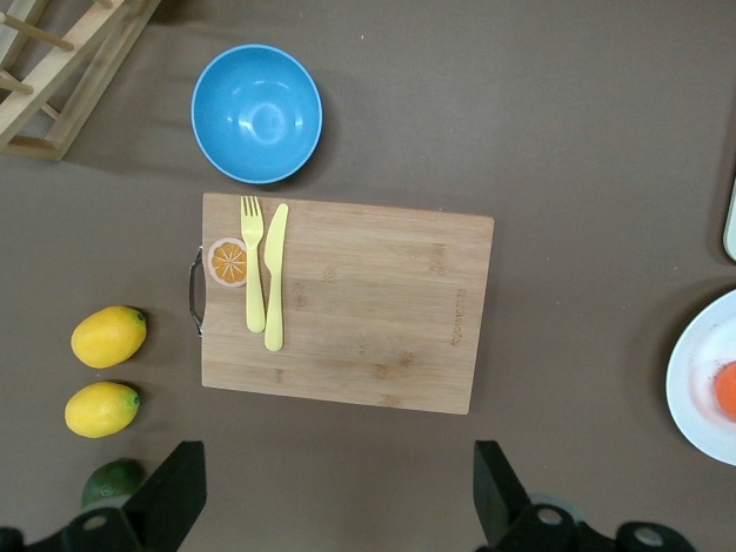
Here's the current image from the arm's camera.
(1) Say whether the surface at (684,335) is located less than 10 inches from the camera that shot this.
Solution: no
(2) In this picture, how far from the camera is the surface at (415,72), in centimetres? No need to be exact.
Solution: Close to 49 centimetres.
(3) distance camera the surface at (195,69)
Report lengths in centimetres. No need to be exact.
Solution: Roughly 50 centimetres from the viewpoint.
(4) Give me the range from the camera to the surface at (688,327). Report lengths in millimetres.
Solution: That's 498 millimetres.
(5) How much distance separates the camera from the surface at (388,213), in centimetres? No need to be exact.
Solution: I'd say 50 centimetres.
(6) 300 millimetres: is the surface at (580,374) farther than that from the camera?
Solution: yes
